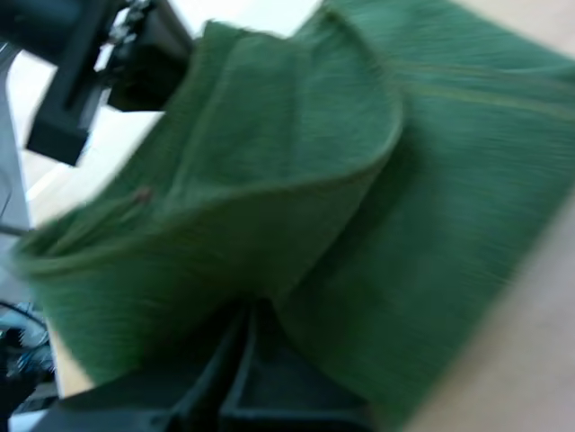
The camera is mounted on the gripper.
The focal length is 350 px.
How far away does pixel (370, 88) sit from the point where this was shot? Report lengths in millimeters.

173 mm

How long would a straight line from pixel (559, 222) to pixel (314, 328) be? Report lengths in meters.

0.110 m

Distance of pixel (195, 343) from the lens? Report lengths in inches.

3.2 in

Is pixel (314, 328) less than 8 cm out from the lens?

no

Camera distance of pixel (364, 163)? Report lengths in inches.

6.1 in

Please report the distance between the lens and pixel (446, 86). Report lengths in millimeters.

161 mm

